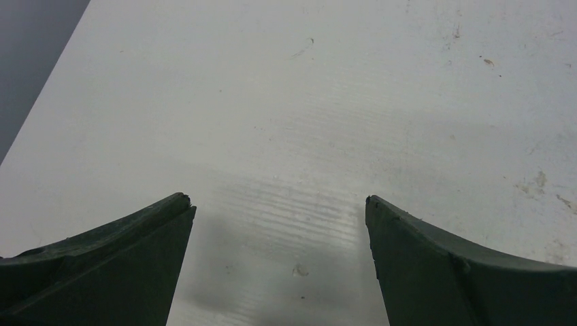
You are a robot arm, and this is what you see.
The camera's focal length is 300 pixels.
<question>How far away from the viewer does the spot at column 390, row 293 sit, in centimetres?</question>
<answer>It's roughly 11.1 cm from the lens.</answer>
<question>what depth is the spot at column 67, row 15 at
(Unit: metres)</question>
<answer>Somewhere near 0.257 m.</answer>
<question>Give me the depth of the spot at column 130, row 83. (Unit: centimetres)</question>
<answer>Its depth is about 21.9 cm.</answer>
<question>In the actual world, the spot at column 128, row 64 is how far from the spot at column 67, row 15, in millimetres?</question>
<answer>Close to 97 mm.</answer>
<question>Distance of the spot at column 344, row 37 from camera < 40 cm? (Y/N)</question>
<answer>Y</answer>
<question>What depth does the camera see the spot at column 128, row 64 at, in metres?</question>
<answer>Roughly 0.224 m from the viewpoint.</answer>
